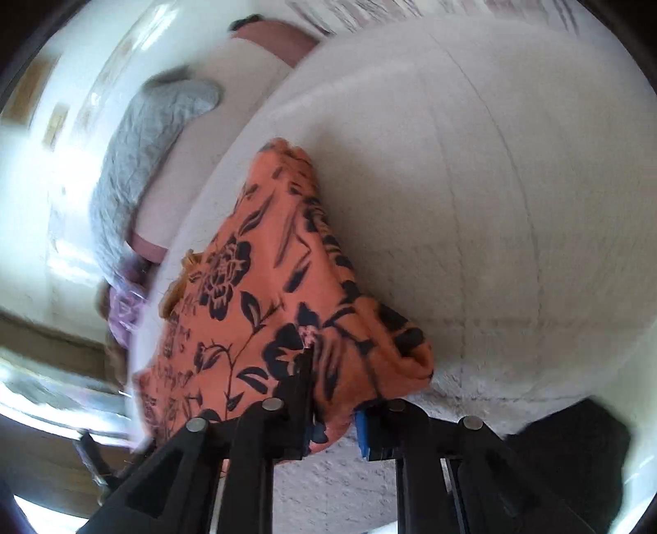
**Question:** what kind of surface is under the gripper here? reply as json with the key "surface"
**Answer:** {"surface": "pale fabric, like a bed"}

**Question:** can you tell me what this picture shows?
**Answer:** a black gripper is at an orange cloth with dark flowers on a pale, soft surface, with some pink and grey cushion-like things off to the side.

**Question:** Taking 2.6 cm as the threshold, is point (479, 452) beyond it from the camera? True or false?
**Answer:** True

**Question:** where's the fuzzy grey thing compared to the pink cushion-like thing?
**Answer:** right next to it

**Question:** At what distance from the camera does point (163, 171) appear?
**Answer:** 48.5 cm

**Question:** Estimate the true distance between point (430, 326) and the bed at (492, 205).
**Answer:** 7.2 cm

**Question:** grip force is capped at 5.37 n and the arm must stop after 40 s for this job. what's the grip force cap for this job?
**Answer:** 5.37 n

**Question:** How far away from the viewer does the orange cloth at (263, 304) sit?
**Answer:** 14.4 cm

